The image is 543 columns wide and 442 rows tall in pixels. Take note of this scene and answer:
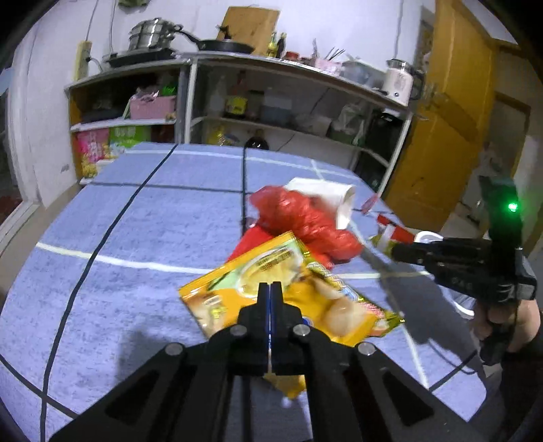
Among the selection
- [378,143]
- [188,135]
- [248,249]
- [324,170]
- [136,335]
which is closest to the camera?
[136,335]

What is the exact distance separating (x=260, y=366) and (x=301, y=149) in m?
1.377

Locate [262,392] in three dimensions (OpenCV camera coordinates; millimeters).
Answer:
(-4, 108, 112)

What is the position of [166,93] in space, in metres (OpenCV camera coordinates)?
(-0.420, -0.577, 0.641)

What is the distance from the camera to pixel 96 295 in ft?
0.429

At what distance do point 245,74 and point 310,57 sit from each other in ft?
1.321

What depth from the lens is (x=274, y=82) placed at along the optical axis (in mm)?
950

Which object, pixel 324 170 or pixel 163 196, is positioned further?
pixel 324 170

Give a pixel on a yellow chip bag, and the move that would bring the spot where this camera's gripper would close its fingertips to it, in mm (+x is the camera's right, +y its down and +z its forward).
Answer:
(326, 306), offset (44, 20, 18)

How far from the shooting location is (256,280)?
16.0cm

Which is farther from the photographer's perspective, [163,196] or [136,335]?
[163,196]

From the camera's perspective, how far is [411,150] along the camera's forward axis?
905 millimetres

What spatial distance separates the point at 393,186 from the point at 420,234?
0.834m

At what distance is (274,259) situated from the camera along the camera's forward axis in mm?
169

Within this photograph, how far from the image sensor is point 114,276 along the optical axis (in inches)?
5.95

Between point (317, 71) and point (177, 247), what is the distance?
2.688 feet

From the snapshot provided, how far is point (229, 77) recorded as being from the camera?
2.785 feet

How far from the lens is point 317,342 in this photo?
2.72 inches

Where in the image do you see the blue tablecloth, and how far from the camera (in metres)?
(143, 238), 0.197 metres
